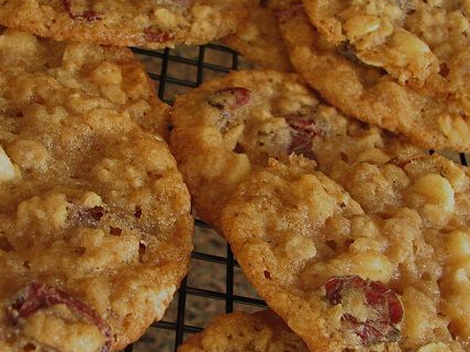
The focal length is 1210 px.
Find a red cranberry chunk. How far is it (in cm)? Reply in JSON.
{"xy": [375, 305], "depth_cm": 25.0}
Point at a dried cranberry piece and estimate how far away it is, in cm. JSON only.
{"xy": [53, 298], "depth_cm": 23.0}
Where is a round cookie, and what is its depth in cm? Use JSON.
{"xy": [132, 2], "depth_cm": 30.0}
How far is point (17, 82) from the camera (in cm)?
27.5
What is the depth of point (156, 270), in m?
0.247
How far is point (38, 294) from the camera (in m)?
0.230
